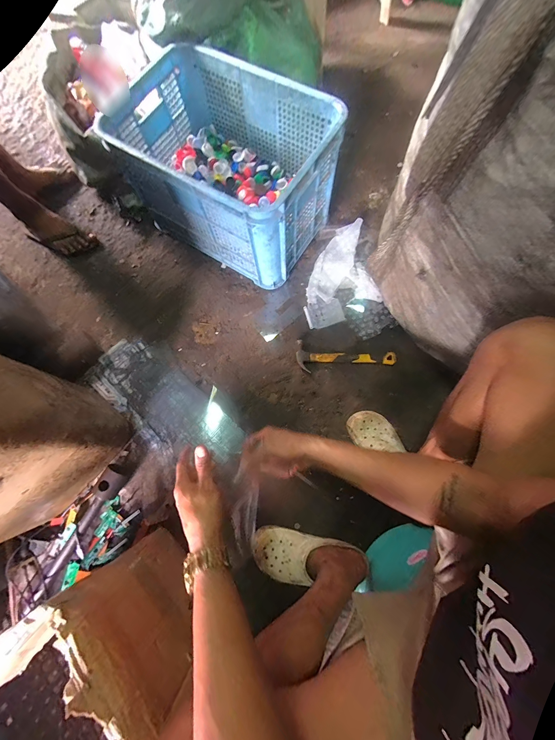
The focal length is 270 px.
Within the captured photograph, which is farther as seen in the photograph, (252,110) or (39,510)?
(252,110)

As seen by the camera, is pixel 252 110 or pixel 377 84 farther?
pixel 377 84

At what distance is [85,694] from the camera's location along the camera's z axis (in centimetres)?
30.4

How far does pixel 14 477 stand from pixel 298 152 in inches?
37.74

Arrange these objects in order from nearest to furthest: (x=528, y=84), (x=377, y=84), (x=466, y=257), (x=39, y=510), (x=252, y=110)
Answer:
(x=528, y=84) < (x=466, y=257) < (x=39, y=510) < (x=252, y=110) < (x=377, y=84)

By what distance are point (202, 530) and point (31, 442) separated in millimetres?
304

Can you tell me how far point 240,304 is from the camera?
33.50 inches

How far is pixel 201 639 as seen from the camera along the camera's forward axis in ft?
0.91

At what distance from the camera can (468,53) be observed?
331 mm

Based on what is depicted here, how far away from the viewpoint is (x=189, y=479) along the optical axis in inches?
16.50

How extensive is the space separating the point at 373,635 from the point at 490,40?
0.76m

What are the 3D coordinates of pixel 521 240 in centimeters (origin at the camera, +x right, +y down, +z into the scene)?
(32.6, -17.2, 36.4)

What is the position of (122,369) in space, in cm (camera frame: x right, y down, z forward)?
(-44.9, -0.1, 78.9)

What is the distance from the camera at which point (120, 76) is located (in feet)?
2.55

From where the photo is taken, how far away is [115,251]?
2.887 ft

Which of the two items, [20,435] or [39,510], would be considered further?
[39,510]

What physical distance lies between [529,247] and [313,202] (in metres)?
0.53

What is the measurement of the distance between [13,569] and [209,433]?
53.5 cm

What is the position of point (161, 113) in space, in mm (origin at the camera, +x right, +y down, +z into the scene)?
(-313, -688, 732)

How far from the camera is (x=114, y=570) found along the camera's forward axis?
0.43m

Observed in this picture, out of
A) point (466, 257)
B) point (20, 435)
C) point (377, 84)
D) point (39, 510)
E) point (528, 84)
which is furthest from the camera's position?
point (377, 84)

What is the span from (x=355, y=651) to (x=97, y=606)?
1.168 ft

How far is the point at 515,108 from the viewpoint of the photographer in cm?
31.1
